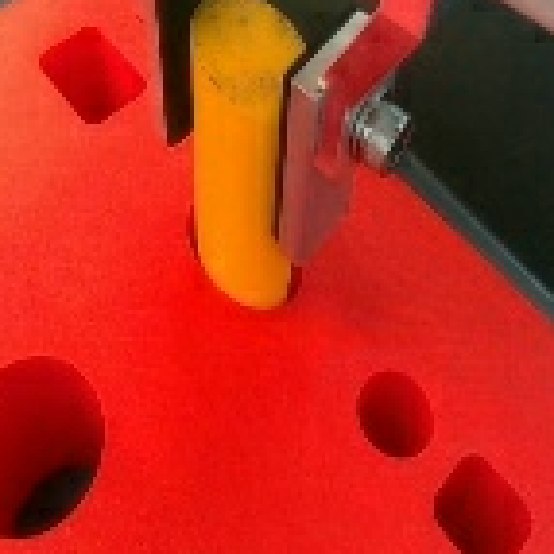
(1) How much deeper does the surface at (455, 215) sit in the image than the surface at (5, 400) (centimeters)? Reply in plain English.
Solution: Around 9.5 cm, I think.
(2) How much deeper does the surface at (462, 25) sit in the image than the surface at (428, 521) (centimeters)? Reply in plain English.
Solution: Around 10.3 cm, I think.
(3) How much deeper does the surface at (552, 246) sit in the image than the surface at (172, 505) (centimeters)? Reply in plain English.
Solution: Around 10.2 cm, I think.
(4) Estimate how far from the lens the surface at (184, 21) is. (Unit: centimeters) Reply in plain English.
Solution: About 13.6 cm.
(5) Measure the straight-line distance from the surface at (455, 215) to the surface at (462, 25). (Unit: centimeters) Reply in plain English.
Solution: approx 5.4 cm
